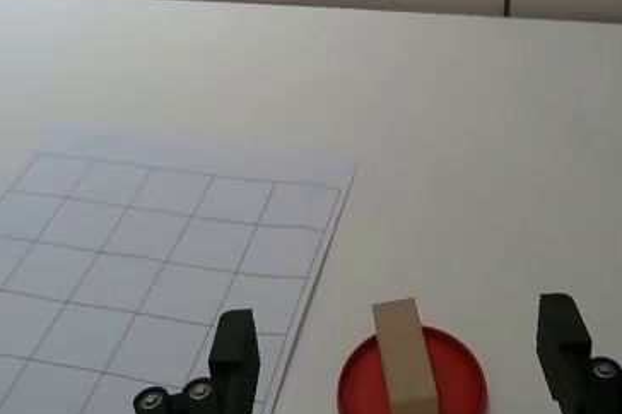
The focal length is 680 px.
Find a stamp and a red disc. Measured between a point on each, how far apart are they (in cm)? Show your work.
Stamp: at (404, 366), depth ≈ 26.6 cm
Red disc: at (462, 401), depth ≈ 28.6 cm
Difference across the image ≈ 3.3 cm
Depth difference = 28.6 - 26.6 = 2.0 cm
Total distance = √(difference across the image² + depth difference²) = √(3.3² + 2.0²) = 3.9 cm
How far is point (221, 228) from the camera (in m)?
0.371
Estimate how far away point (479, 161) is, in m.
0.398
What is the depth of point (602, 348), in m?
0.310
